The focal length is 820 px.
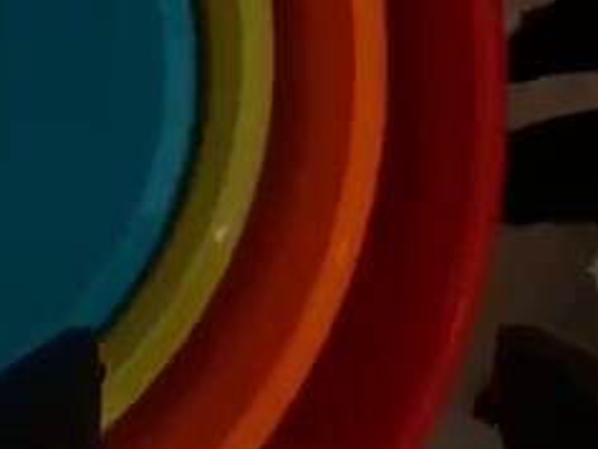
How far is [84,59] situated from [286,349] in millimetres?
80

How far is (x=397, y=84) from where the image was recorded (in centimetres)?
19.7

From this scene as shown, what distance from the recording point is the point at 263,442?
17.8 cm

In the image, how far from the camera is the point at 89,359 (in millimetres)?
93

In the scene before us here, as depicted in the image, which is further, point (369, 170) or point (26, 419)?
point (369, 170)

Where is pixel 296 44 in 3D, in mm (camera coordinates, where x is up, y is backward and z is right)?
(42, -191, -1)

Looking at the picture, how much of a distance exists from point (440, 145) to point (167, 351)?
7.8 centimetres

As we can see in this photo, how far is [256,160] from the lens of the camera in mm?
182

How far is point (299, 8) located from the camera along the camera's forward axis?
0.188m

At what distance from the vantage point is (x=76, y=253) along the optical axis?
180mm

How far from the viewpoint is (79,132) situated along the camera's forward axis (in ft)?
0.611

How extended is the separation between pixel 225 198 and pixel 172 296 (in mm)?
24

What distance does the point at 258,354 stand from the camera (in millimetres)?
182

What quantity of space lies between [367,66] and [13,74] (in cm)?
8.4

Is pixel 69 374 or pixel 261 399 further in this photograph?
pixel 261 399

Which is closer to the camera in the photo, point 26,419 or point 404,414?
point 26,419

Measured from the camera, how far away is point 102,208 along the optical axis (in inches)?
7.14

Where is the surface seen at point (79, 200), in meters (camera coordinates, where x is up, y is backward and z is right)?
(0.005, -0.184, -0.050)

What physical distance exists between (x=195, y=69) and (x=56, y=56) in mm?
34

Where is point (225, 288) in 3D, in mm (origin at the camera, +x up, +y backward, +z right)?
(-15, -191, -17)

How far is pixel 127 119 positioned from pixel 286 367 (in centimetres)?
6.5
